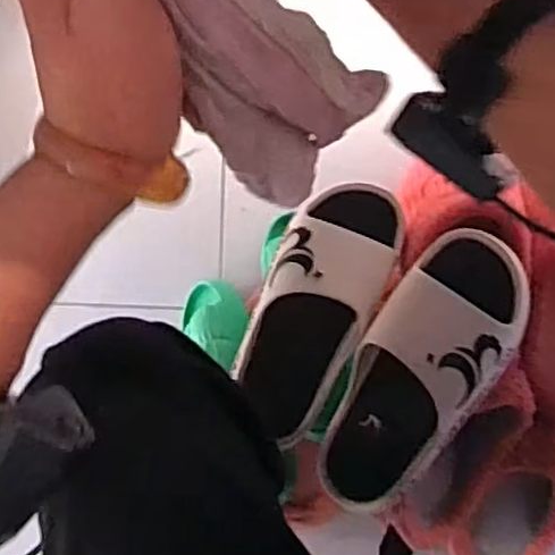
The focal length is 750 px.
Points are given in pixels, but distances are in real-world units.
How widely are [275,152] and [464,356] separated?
0.312m

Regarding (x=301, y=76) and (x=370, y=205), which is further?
(x=370, y=205)

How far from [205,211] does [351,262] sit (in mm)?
224

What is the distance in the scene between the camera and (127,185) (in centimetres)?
27.4

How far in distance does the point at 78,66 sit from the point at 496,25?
0.233 metres

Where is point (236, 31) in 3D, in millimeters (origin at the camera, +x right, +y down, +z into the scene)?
(-14, -84, 251)

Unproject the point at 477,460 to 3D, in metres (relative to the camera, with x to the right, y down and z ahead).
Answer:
(0.179, 0.164, 0.700)

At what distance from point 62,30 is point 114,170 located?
2.18 inches

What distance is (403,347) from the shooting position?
599 mm

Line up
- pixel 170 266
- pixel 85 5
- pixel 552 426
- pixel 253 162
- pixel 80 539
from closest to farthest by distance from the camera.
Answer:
pixel 85 5, pixel 253 162, pixel 80 539, pixel 552 426, pixel 170 266

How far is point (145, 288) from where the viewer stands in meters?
0.835

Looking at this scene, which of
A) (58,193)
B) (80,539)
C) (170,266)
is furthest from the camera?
(170,266)

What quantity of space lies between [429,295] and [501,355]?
7.1 centimetres

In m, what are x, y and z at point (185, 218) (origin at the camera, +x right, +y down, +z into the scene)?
(-0.101, -0.065, 0.819)

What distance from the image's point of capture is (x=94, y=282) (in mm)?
834

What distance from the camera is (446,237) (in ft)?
2.104

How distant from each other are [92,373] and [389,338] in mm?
274

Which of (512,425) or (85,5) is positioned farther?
(512,425)

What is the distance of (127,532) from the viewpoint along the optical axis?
399 mm

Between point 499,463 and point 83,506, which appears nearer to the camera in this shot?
point 83,506

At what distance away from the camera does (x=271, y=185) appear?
38.0 cm

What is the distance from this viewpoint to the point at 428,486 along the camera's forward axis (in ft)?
2.264

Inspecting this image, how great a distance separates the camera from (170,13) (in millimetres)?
242
